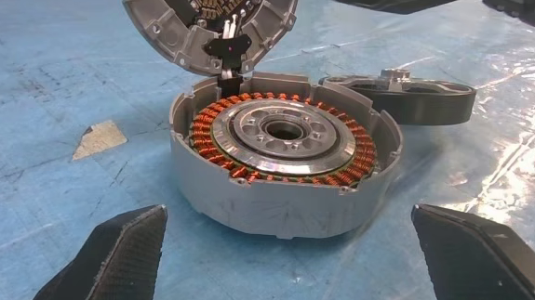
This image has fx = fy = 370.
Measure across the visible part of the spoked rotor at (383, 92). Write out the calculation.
Actual size ~ 7.6 cm
Opposite edges: (328, 78), (469, 114)
Size in pixels = sqrt((469 - 328)**2 + (114 - 78)**2) = 146 px
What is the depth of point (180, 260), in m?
0.133
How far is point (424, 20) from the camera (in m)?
0.420
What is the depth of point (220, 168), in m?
0.120
